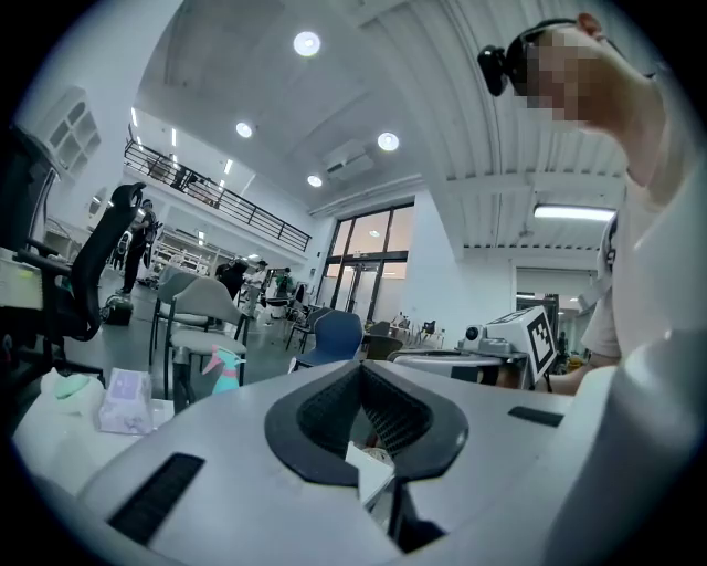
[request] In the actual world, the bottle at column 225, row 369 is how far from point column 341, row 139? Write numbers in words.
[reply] nineteen feet
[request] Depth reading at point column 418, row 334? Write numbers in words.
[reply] nine feet
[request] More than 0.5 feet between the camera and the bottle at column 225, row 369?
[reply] yep
